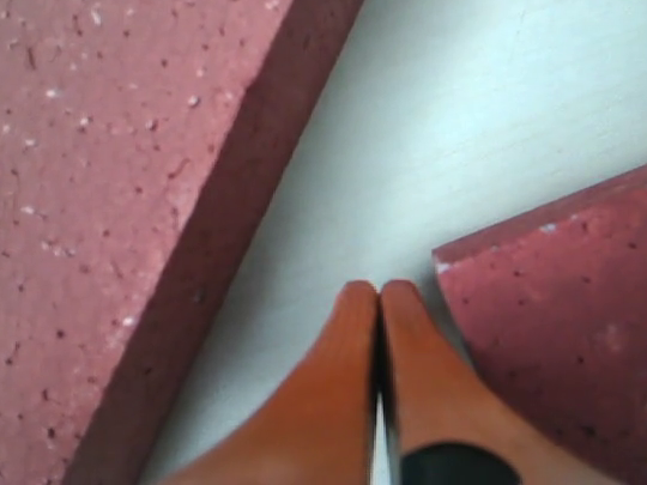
hand lateral shift for the brick at (604,305) (centimeters; positive means right) ... 3.5
depth to the brick at (604,305) (centimeters) ... 9.5
